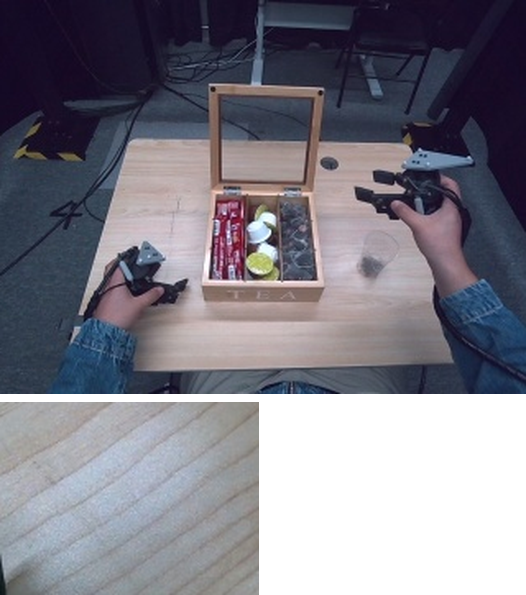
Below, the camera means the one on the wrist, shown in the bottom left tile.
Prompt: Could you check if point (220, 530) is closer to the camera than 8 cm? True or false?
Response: false

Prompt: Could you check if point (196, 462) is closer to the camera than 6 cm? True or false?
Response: false

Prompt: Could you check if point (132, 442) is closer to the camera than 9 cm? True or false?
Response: false

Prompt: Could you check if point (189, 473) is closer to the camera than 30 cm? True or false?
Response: true

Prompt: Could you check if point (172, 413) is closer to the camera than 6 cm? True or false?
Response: false

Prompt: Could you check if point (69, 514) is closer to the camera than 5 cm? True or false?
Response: false

